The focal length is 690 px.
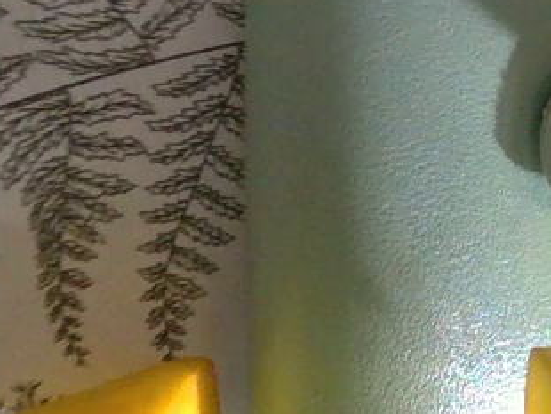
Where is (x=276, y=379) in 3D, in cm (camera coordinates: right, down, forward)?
(0.0, 2.2, 9.3)

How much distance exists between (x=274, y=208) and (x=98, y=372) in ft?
0.110

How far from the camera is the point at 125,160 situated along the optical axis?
0.093 metres

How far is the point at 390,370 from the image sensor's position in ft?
0.301

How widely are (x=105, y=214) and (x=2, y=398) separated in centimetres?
2.6

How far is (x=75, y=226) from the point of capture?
3.65 inches

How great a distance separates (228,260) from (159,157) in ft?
0.059

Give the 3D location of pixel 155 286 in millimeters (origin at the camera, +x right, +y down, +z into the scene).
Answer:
(-16, 11, 98)

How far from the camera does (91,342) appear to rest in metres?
0.097

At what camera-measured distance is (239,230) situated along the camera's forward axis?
0.332ft

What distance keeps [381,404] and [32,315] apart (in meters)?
0.046

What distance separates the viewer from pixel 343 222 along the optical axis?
86 mm

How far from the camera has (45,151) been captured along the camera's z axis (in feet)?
0.294

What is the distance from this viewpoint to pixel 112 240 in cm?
9.5
